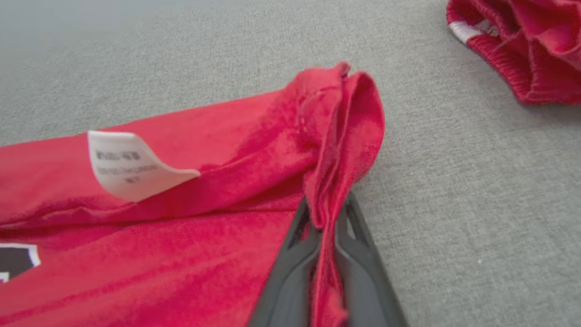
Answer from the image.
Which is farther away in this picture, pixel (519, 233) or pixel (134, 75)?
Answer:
pixel (134, 75)
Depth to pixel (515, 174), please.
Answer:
about 121 mm
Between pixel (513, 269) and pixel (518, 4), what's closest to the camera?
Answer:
pixel (513, 269)
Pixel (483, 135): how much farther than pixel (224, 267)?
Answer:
about 27 mm
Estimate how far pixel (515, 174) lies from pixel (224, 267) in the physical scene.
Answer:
about 119 mm
